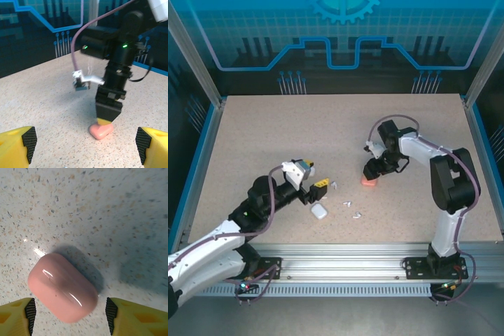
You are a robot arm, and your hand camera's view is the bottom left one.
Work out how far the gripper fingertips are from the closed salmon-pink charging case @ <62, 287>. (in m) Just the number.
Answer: 0.015
